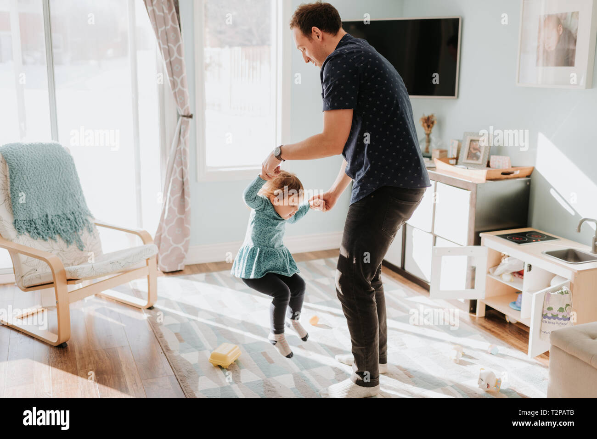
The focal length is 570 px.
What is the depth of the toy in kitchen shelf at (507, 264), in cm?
313.3
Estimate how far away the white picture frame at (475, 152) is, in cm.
360.9
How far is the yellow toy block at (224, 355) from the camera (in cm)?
262.9
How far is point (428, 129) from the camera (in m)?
4.047
